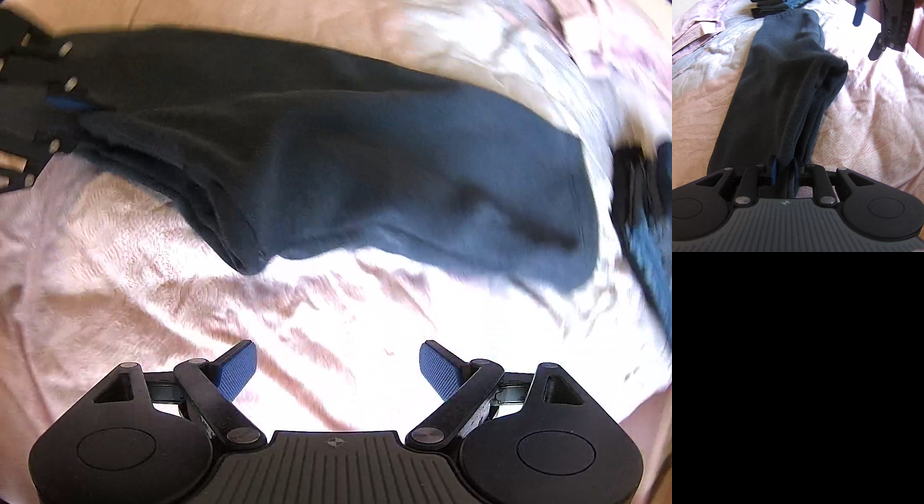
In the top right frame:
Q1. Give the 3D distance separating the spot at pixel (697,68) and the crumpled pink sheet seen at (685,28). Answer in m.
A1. 0.362

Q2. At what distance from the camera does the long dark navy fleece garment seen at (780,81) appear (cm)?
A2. 20.7

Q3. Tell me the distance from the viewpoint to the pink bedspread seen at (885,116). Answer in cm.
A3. 17.7

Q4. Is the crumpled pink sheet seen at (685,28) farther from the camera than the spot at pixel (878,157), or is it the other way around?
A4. crumpled pink sheet seen at (685,28)

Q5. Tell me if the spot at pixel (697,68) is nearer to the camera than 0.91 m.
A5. Yes

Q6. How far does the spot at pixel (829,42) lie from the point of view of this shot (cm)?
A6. 28.9

